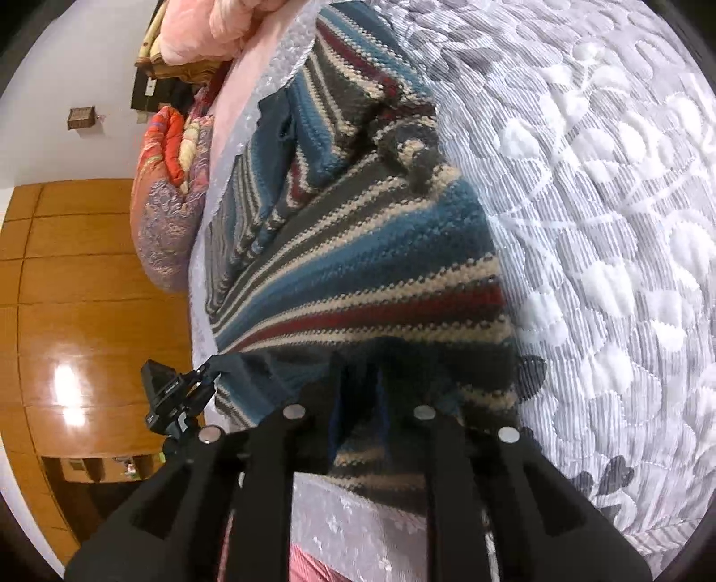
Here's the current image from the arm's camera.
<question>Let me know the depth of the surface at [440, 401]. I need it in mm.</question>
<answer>About 113 mm</answer>
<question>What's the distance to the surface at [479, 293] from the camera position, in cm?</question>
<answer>About 9.9 cm</answer>
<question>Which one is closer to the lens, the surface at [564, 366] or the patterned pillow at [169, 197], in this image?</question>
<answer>The surface at [564, 366]</answer>
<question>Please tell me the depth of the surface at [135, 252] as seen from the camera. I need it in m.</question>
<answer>About 1.641 m</answer>
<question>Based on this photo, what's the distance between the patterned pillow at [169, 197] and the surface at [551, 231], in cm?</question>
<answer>About 79.2 cm</answer>
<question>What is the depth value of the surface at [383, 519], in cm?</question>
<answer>About 15.7 cm</answer>
